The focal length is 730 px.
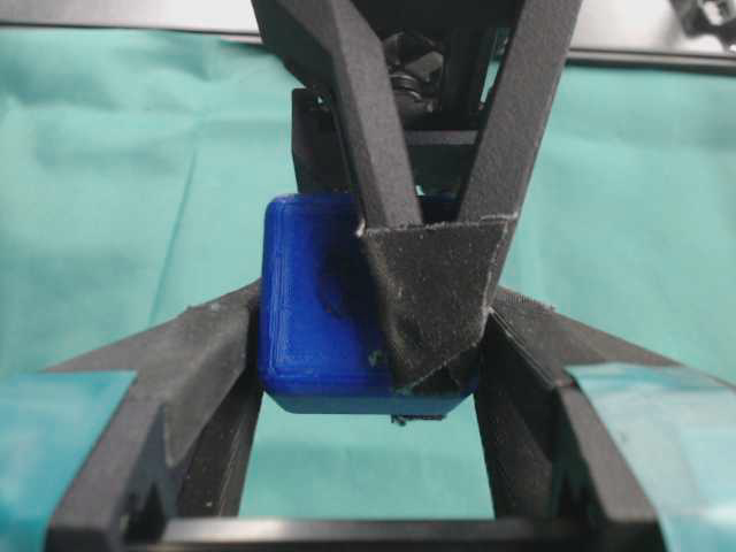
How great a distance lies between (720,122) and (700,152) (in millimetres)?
42

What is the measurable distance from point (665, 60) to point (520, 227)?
230 mm

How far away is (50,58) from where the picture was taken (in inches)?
23.55

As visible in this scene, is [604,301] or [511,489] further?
[604,301]

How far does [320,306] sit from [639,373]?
0.171 ft

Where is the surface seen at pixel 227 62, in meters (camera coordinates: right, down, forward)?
(-0.106, -0.174, 0.608)

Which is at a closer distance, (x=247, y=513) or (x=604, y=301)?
(x=247, y=513)

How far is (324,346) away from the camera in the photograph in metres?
0.12

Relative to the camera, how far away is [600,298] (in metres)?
0.49

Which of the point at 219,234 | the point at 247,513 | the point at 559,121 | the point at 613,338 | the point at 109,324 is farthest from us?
the point at 559,121

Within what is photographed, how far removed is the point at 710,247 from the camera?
0.52m

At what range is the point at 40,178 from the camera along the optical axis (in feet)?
1.74

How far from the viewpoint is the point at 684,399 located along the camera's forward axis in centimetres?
9.3

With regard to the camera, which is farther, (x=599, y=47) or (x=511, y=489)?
(x=599, y=47)

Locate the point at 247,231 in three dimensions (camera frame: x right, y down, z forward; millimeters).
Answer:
(-75, -28, 509)

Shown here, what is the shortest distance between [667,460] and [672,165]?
0.53 m

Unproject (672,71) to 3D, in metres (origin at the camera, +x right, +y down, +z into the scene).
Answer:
(0.269, -0.170, 0.618)

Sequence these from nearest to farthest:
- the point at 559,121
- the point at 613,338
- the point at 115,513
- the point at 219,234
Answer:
the point at 115,513, the point at 613,338, the point at 219,234, the point at 559,121

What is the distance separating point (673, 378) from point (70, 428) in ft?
0.26

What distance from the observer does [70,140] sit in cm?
55.4

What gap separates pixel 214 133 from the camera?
1.844ft

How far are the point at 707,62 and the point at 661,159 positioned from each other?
0.12 meters

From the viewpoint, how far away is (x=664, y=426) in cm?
9.0
